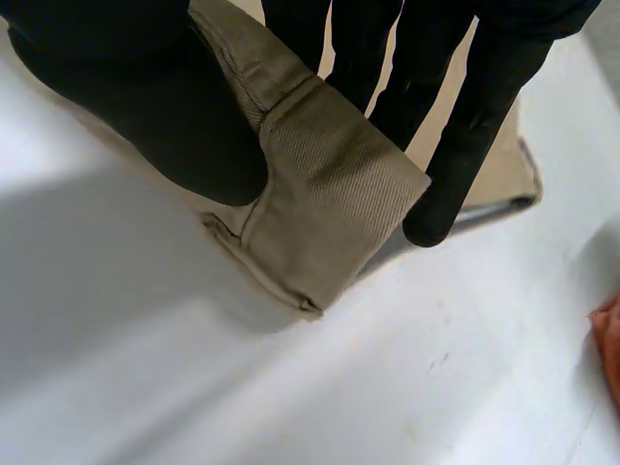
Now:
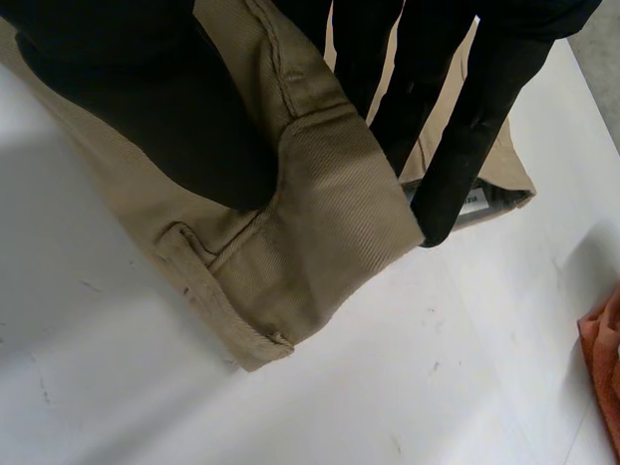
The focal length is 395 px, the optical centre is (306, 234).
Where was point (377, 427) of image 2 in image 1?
[392, 409]
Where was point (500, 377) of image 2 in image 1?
[509, 366]
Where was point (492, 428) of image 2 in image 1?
[502, 412]
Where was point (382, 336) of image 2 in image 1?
[395, 330]
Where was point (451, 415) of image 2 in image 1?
[461, 400]
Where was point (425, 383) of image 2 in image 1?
[436, 371]
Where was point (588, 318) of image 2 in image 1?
[600, 310]
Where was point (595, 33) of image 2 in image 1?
[609, 25]
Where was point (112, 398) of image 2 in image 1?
[170, 383]
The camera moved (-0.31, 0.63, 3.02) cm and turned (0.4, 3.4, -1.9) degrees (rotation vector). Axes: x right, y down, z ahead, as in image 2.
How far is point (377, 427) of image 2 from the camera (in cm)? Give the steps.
In image 1: (392, 409)
Lens distortion: small
Without the rotation = (392, 409) rotated by (-0.4, -3.4, 1.9) degrees = (362, 413)
Disparity in x = 362 - 377 = -15 px
Pixels from centre = 362 - 306 = 56 px
Depth = (focal length * move right - pixels from centre * move ahead) / disparity = (395 * (-0.31) - 56 * 3.02) / (-15) = (-122.45 - 169.12) / (-15) = -291.57 / (-15) = 19.4 cm
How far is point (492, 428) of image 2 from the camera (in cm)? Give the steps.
In image 1: (502, 412)
Lens distortion: small
Without the rotation = (502, 412) rotated by (-0.4, -3.4, 1.9) degrees = (468, 416)
Disparity in x = 468 - 492 = -24 px
Pixels from centre = 468 - 306 = 162 px
Depth = (focal length * move right - pixels from centre * move ahead) / disparity = (395 * (-0.31) - 162 * 3.02) / (-24) = (-122.45 - 489.24) / (-24) = -611.69 / (-24) = 25.5 cm
